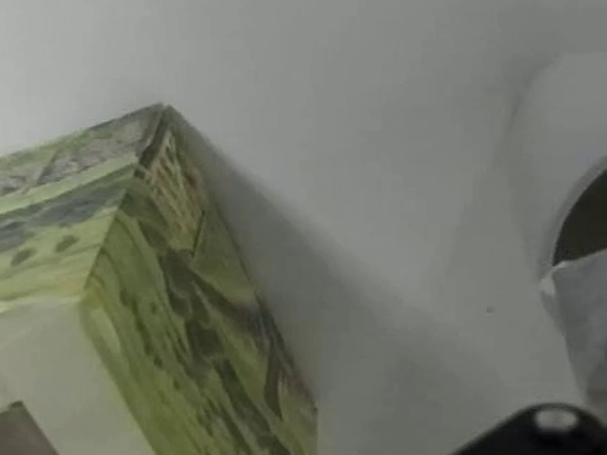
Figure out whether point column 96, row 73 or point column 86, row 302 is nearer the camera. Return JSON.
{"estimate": "point column 86, row 302"}

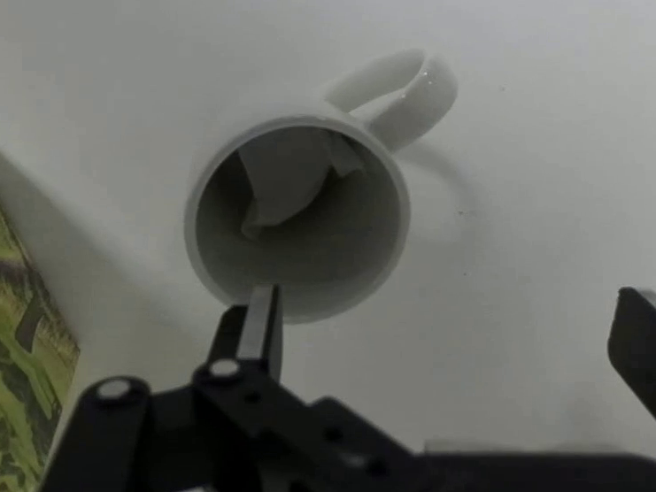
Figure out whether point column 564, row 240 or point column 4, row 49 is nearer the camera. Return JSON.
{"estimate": "point column 4, row 49"}

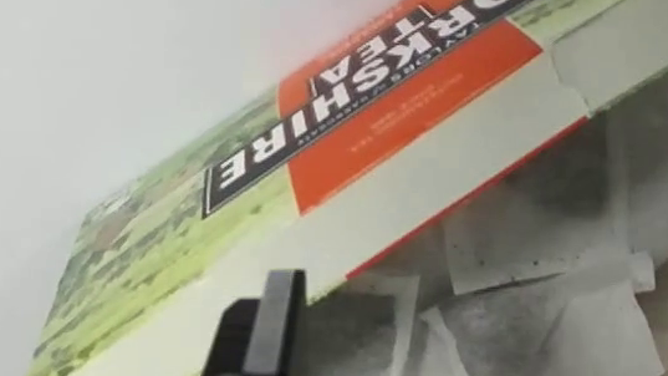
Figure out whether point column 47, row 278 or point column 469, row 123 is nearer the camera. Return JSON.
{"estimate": "point column 469, row 123"}

